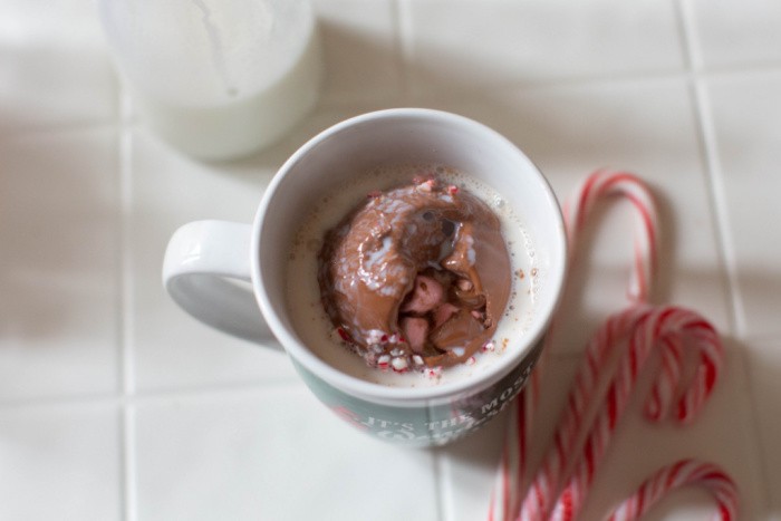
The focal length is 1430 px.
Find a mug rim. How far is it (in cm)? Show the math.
Location: (382, 388)
Opposite edges: (259, 210), (538, 341)
Size in pixels = √((538 − 259)² + (341 − 210)²) = 308 px
Actual size ≈ 8.5 cm
Distance from the camera = focal length × actual size ÷ size in pixels = 1430 × 8.5 ÷ 308 = 39.5 cm
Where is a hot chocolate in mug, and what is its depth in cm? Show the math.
Location: (334, 363)
Opposite edges: (163, 266), (561, 279)
Size in pixels = √((561 − 163)² + (279 − 266)²) = 398 px
Actual size ≈ 11.7 cm
Distance from the camera = focal length × actual size ÷ size in pixels = 1430 × 11.7 ÷ 398 = 42.0 cm
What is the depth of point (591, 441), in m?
0.48
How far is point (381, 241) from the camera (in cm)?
41.7
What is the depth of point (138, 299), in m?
0.50
